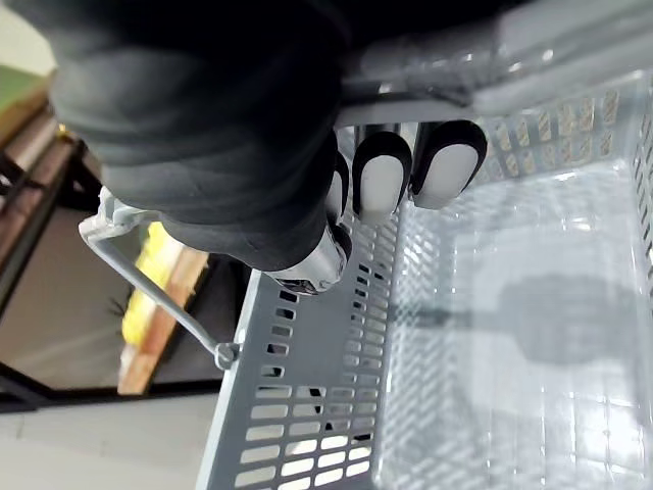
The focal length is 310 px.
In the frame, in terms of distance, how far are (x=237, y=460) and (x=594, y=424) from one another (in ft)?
0.82

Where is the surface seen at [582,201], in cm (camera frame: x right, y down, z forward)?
(22.8, -4.6, 26.4)

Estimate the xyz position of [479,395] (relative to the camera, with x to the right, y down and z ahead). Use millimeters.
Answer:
(142, 123, 270)

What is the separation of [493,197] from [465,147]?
276 mm

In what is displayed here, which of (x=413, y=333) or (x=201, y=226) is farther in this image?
(x=413, y=333)

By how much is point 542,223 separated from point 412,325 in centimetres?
15.1

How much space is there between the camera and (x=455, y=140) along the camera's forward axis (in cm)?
8.7

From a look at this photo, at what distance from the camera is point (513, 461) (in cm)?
24.1

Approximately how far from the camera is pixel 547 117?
0.822 ft

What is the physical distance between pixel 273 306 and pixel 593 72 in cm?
19.4

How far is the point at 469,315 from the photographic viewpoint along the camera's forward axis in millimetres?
292

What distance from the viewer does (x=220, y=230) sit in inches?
2.77

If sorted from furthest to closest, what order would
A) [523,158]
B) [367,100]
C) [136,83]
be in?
[523,158] → [367,100] → [136,83]

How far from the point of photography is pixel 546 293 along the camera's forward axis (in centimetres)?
26.1

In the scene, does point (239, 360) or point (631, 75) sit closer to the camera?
point (631, 75)

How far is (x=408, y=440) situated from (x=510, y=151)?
11.44 inches

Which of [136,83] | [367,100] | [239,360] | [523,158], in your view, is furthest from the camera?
[523,158]

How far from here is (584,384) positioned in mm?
227

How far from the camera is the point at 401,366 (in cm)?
31.4

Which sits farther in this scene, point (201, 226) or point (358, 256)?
point (358, 256)

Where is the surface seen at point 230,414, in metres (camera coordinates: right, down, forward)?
(-0.052, 0.094, 0.181)

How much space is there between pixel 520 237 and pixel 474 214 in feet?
0.17

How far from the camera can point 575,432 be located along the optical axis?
0.22 meters
